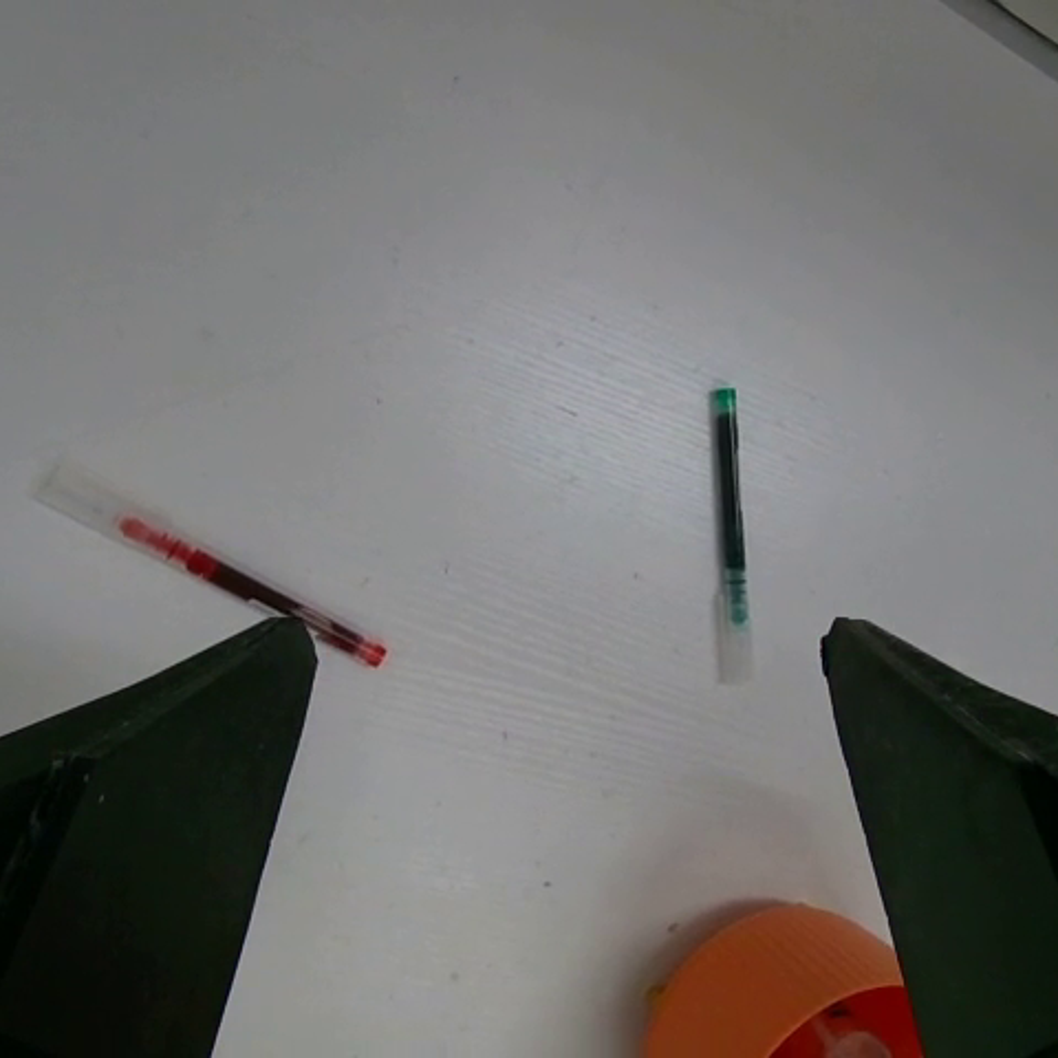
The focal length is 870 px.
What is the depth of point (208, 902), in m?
0.11
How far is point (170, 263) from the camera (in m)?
0.33
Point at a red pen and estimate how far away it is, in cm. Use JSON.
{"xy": [78, 494], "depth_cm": 32.7}
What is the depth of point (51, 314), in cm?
32.1
